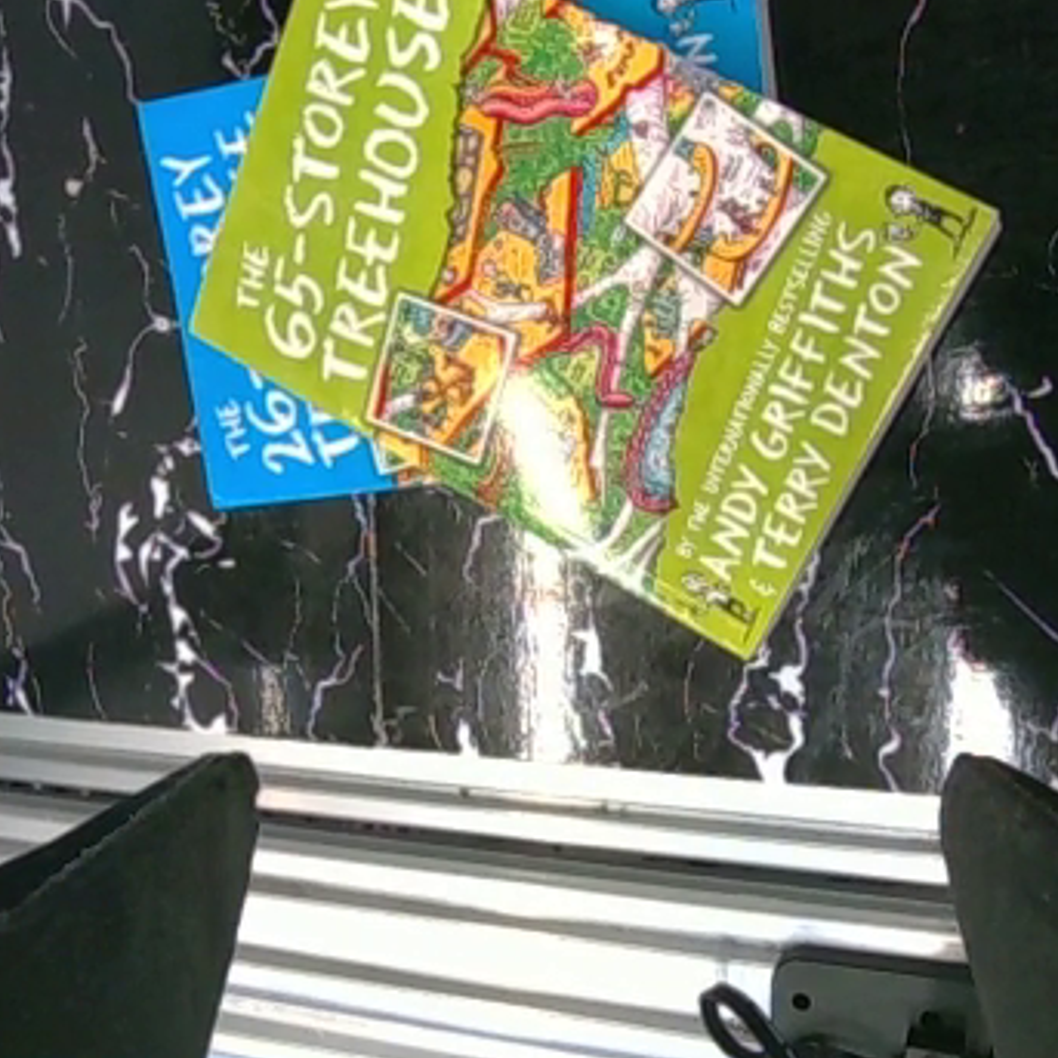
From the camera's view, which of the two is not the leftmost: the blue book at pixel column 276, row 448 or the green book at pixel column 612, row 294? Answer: the green book
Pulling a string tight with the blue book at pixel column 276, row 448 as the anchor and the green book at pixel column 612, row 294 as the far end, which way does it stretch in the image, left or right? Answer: right
